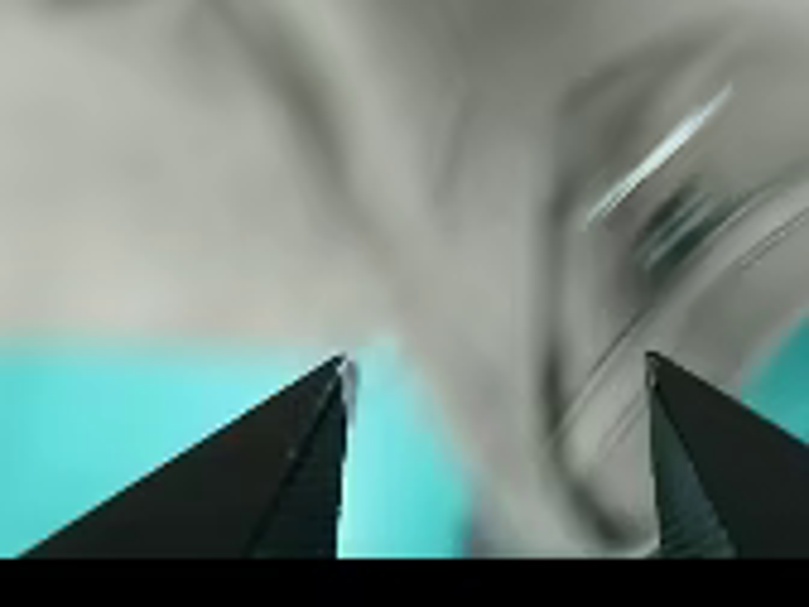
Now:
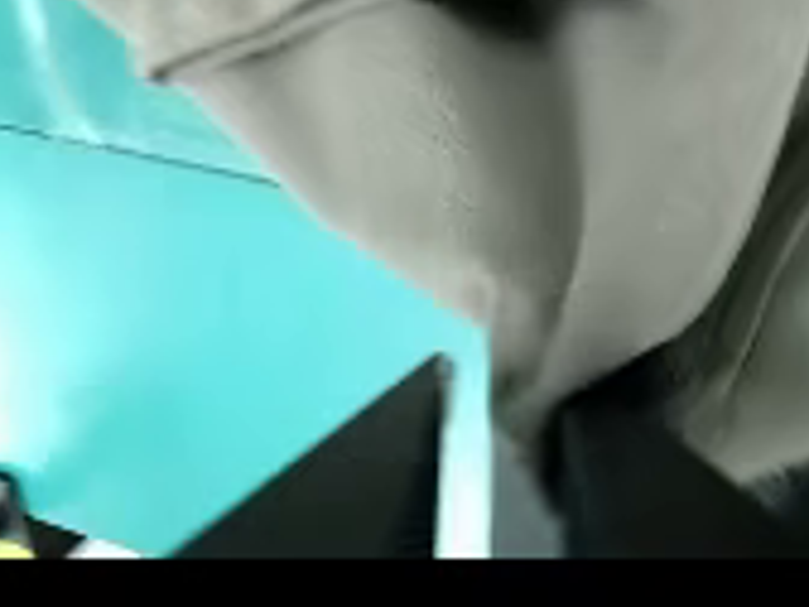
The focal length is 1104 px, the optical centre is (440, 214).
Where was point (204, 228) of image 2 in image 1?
[212, 373]
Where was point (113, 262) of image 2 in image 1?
[104, 393]
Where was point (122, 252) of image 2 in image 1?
[117, 385]
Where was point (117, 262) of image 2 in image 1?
[110, 394]
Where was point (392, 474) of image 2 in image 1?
on the gripper
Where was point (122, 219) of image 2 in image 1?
[125, 353]
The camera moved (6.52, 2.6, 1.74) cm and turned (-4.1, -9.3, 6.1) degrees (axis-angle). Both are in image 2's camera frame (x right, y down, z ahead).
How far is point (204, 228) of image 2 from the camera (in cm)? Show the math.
In image 1: (212, 373)
Lens distortion: small
With the camera's turn undone = (212, 373) rotated by (4.1, 9.3, -6.1) degrees = (409, 304)
Shift in x = 409 − 204 = 205 px
Pixels from centre = 409 − 440 = -31 px
Depth = (focal length × move right − pixels from centre × move ahead) / shift = (1104 × 6.52 − (-31) × 1.74) / 205 = (7198.08 − (-53.94)) / 205 = 7252.02 / 205 = 35.4 cm
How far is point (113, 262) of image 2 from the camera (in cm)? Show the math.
In image 1: (104, 393)
Lens distortion: small
With the camera's turn undone = (104, 393) rotated by (4.1, 9.3, -6.1) degrees = (310, 332)
Shift in x = 310 − 113 = 197 px
Pixels from centre = 310 − 440 = -130 px
Depth = (focal length × move right − pixels from centre × move ahead) / shift = (1104 × 6.52 − (-130) × 1.74) / 197 = (7198.08 − (-226.2)) / 197 = 7424.28 / 197 = 37.7 cm
